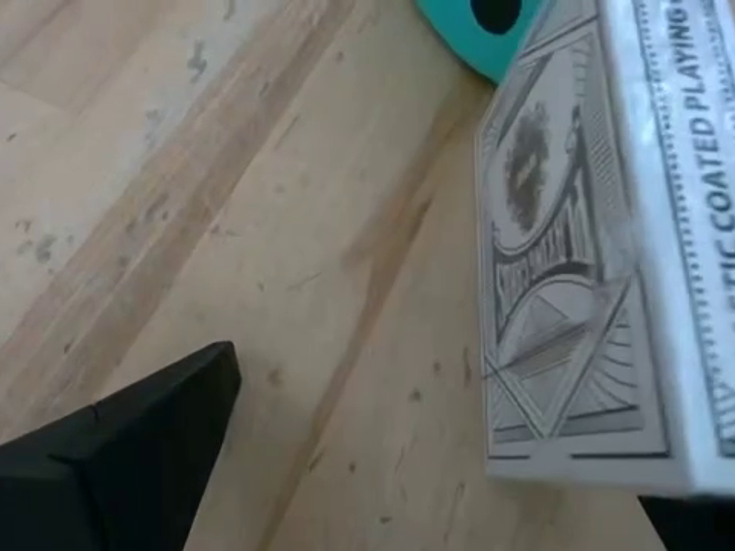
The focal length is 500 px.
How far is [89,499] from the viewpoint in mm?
60

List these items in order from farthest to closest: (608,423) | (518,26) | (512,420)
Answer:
1. (518,26)
2. (512,420)
3. (608,423)

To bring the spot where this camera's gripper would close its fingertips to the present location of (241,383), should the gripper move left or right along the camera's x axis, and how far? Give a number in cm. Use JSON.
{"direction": "left", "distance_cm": 3.7}

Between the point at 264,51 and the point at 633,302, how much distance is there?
4.69 inches

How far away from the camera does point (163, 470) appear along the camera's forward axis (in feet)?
0.253

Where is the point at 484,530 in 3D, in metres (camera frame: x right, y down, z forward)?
(0.025, 0.055, 0.107)

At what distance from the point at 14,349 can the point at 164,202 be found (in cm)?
4.5

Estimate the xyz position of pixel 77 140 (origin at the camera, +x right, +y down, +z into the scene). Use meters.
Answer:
(-0.072, -0.034, 0.122)

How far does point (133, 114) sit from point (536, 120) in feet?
0.324

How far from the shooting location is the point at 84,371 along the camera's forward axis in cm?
10.5

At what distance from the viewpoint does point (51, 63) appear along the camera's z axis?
128 mm

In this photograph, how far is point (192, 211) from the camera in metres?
0.120

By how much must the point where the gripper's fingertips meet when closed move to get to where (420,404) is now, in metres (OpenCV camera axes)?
(0.003, 0.010, 0.004)

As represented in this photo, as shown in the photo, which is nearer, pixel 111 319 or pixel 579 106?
pixel 579 106

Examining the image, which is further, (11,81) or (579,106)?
(11,81)

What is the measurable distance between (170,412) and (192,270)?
44 millimetres

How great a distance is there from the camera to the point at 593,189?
0.077 meters

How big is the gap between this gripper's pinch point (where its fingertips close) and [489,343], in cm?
2.0

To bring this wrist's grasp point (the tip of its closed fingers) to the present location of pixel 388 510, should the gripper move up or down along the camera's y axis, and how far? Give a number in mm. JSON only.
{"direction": "down", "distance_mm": 30}

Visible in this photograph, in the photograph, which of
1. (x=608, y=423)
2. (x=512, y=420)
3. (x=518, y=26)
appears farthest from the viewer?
(x=518, y=26)

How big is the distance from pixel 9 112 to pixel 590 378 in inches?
5.62

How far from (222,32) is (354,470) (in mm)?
122

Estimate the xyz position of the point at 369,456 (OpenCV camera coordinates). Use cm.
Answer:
(0.0, 4.0, 10.8)

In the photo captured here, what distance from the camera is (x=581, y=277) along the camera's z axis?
0.257 feet

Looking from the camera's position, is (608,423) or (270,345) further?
(270,345)

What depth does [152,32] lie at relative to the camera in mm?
136

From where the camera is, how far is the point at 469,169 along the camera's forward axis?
0.138 metres
